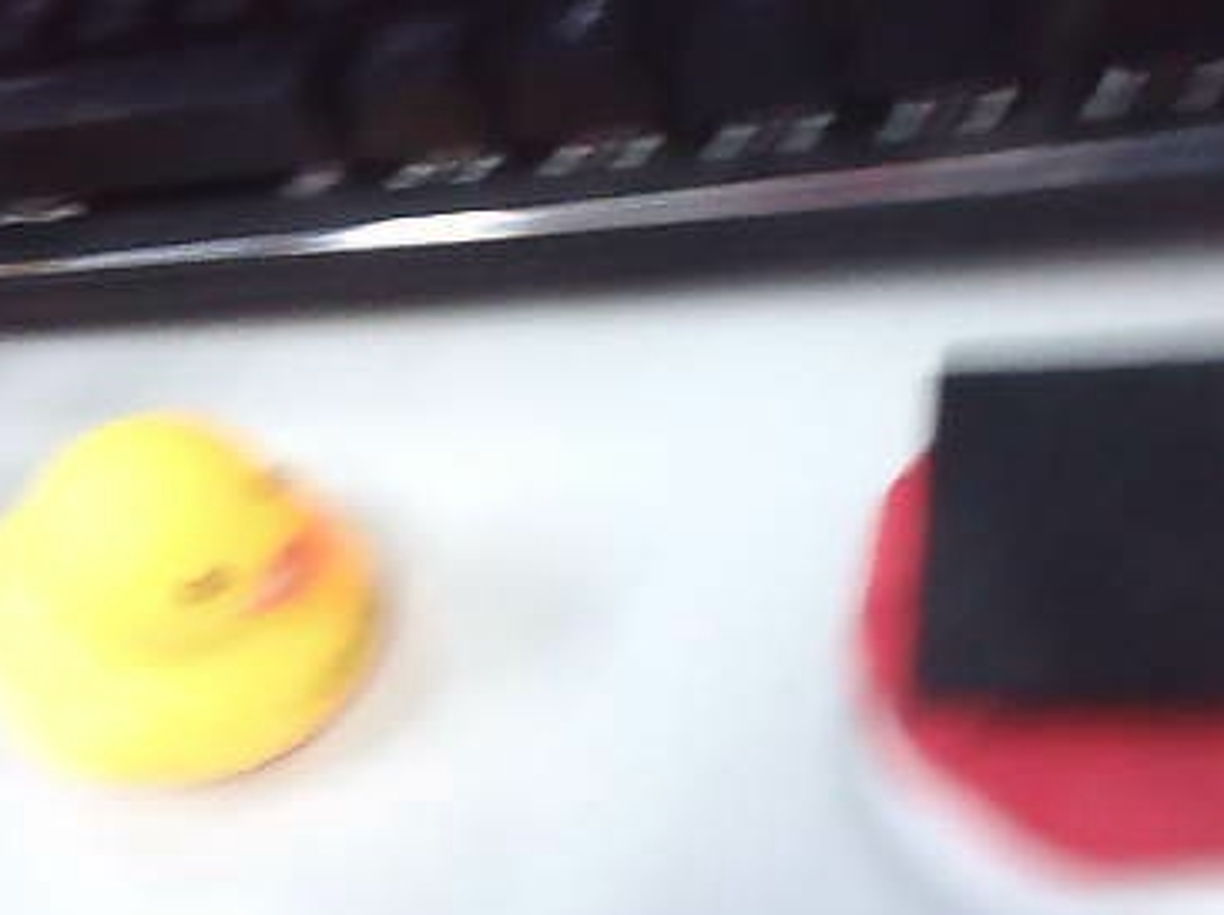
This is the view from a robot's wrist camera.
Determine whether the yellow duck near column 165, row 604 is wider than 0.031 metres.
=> Yes.
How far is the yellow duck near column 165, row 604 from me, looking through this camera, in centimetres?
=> 17.4 centimetres.
